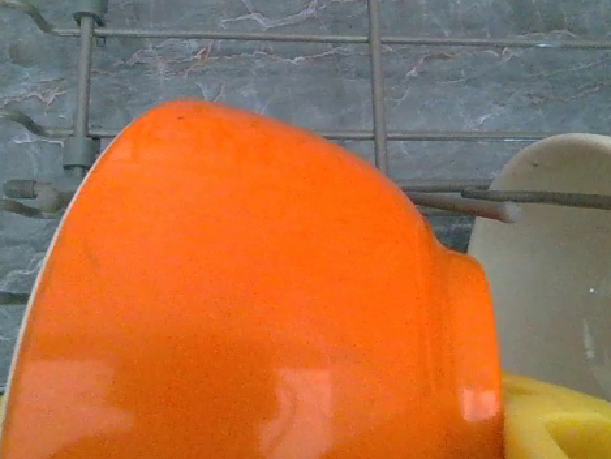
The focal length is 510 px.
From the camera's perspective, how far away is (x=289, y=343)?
0.07m

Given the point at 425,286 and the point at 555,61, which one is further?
the point at 555,61

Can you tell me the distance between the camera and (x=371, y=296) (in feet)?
0.23

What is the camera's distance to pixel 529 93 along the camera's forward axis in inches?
9.35

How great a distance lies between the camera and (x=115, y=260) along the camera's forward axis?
0.205ft

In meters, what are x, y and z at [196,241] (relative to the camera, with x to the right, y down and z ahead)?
(-0.014, 0.002, 0.067)

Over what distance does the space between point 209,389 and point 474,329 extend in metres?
0.04

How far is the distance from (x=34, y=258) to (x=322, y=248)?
0.17m

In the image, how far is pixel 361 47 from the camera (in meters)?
0.23

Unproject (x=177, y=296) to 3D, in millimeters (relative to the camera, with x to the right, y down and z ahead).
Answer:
(-16, 8, 63)

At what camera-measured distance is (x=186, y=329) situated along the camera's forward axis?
6.2cm

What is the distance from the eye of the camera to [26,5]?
201 mm

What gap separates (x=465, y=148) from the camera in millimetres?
229

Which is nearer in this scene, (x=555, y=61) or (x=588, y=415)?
(x=588, y=415)

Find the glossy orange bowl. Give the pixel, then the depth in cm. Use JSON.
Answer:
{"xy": [252, 321], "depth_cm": 6.5}

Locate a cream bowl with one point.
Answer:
(603, 295)

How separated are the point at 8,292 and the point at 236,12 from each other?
153 millimetres

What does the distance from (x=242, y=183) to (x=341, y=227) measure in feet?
0.05
